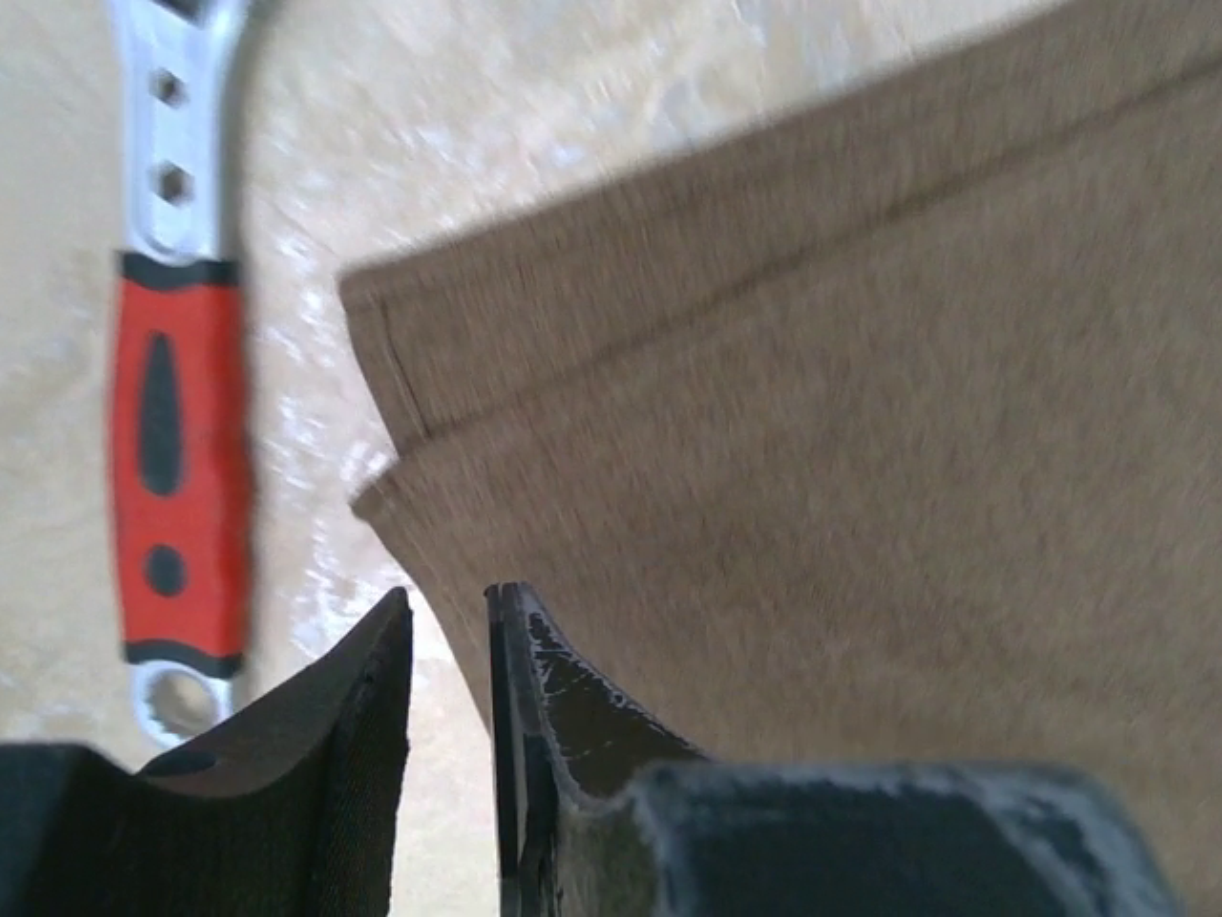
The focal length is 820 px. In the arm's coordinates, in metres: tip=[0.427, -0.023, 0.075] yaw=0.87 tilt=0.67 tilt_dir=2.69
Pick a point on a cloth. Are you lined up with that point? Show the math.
Cloth: at (844, 396)
Going straight down, the gripper lands at: (518, 521)
Gap right in the picture: about 0.076 m
Gap up in the picture: about 0.034 m
Picture right, in the arm's axes = (cos(yaw), sin(yaw)) = (cos(0.87), sin(0.87)) = (0.645, 0.764)
Picture up, in the arm's axes = (-sin(yaw), cos(yaw)) = (-0.764, 0.645)
Move = gap right * picture right + gap up * picture up = 0.076 * (0.645, 0.764) + 0.034 * (-0.764, 0.645) = (0.023, 0.080) m
New position = tip + move = (0.427, -0.023) + (0.023, 0.080) = (0.450, 0.057) m
Length of the move = sqrt(0.023^2 + 0.080^2) = 0.083 m
Lined up (within 0.02 m)? 0.083 >= 0.02, so no
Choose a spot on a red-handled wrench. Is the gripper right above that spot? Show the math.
Red-handled wrench: at (180, 377)
Going straight down, the gripper lands at: (518, 521)
Gap right in the picture: about -0.079 m
Gap up in the picture: about 0.037 m
Picture right, in the arm's axes = (cos(yaw), sin(yaw)) = (cos(0.87), sin(0.87)) = (0.645, 0.764)
Picture up, in the arm's axes = (-sin(yaw), cos(yaw)) = (-0.764, 0.645)
Move = gap right * picture right + gap up * picture up = -0.079 * (0.645, 0.764) + 0.037 * (-0.764, 0.645) = (-0.079, -0.036) m
New position = tip + move = (0.427, -0.023) + (-0.079, -0.036) = (0.348, -0.059) m
Length of the move = sqrt((-0.079)^2 + (-0.036)^2) = 0.087 m
Lined up (within 0.02 m)? 0.087 >= 0.02, so no
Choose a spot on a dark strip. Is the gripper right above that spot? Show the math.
Dark strip: at (163, 277)
Going straight down, the gripper lands at: (518, 521)
Gap right in the picture: about -0.082 m
Gap up in the picture: about 0.059 m
Picture right, in the arm's axes = (cos(yaw), sin(yaw)) = (cos(0.87), sin(0.87)) = (0.645, 0.764)
Picture up, in the arm's axes = (-sin(yaw), cos(yaw)) = (-0.764, 0.645)
Move = gap right * picture right + gap up * picture up = -0.082 * (0.645, 0.764) + 0.059 * (-0.764, 0.645) = (-0.098, -0.025) m
New position = tip + move = (0.427, -0.023) + (-0.098, -0.025) = (0.329, -0.048) m
Length of the move = sqrt((-0.098)^2 + (-0.025)^2) = 0.101 m
Lined up (within 0.02 m)? 0.101 >= 0.02, so no
